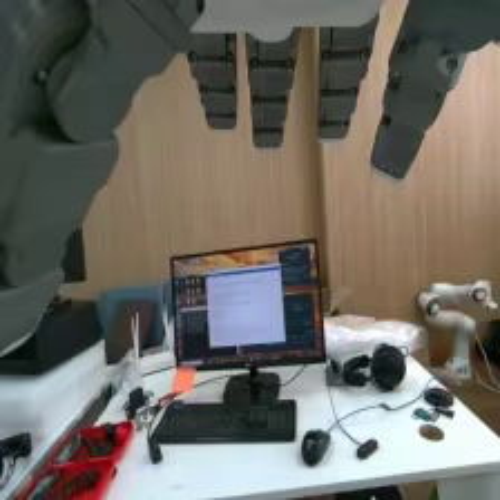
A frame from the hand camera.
how long is the monitor at pixel column 242, row 309 actually, not in the image
=> ~515 millimeters
